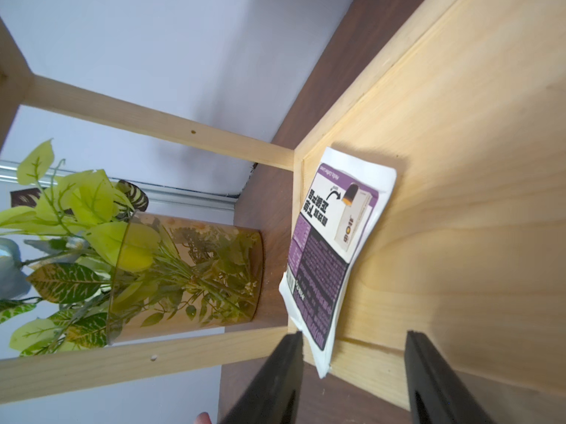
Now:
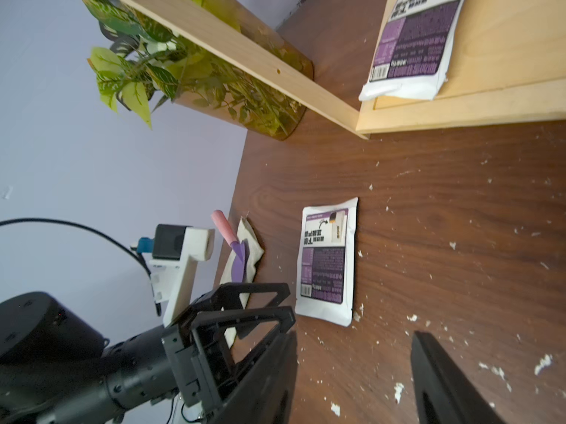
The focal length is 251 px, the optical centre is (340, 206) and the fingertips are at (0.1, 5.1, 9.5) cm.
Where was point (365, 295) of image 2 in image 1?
out of view
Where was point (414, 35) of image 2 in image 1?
[312, 266]
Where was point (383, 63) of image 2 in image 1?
[292, 270]
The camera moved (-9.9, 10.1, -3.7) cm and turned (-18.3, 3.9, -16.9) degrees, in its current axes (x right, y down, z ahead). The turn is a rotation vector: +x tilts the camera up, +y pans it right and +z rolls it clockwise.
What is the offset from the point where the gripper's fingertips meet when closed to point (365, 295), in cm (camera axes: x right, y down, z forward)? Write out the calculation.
Match in image 1: out of view, so can't triangulate
Depth by eye ≈ 24.6 cm
Right of the camera ≈ 2.4 cm
Down from the camera ≈ 8.1 cm
Offset = (right, down, depth) − fingertips = (2.4, 8.1, 24.6) − (0.1, 5.1, 9.5) = (2.3, 3.0, 15.1) cm
Between the fingers? no
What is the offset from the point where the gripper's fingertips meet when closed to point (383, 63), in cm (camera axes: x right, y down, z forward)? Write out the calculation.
Match in image 1: (292, 270)
Lens distortion: small
With the camera's turn undone = (292, 270) rotated by (18.3, -3.9, 16.9) degrees = (270, 171)
Disparity in x = 270 − 383 = -113 px
Pixels from centre = 270 − 340 = -70 px
Depth = (focal length × move right − pixels from centre × move ahead) / disparity = (251 × (-9.9) − (-70) × (-3.7)) / (-113) = (-2484.9 − 259) / (-113) = -2743.9 / (-113) = 24.3 cm
Right of the camera ≈ 4.1 cm
Down from the camera ≈ -13.1 cm
Offset = (right, down, depth) − fingertips = (4.1, -13.1, 24.3) − (0.1, 5.1, 9.5) = (4.0, -18.2, 14.8) cm
Between the fingers? no
